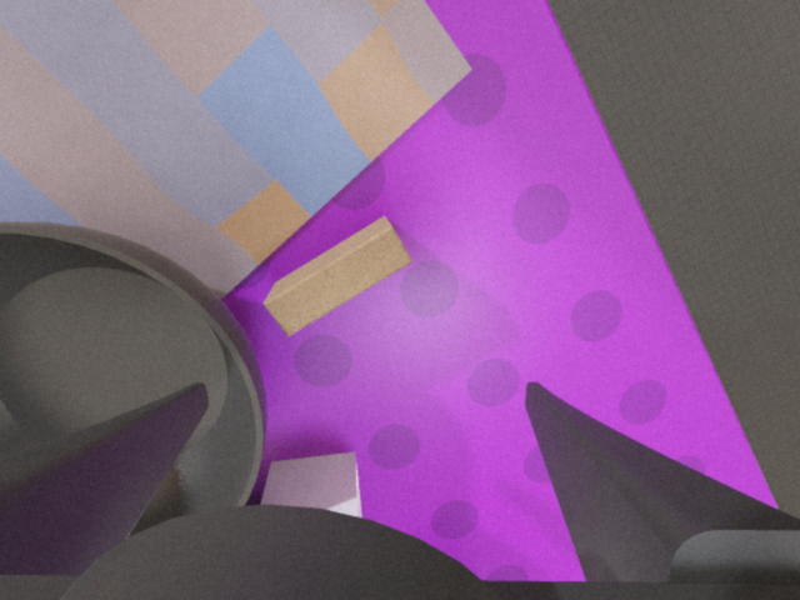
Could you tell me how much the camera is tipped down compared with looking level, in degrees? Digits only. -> 71
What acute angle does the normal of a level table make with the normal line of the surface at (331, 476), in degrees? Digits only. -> 90
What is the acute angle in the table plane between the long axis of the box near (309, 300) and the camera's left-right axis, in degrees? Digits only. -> 30
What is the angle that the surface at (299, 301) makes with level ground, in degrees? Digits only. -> 0
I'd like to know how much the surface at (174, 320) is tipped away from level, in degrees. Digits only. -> 0
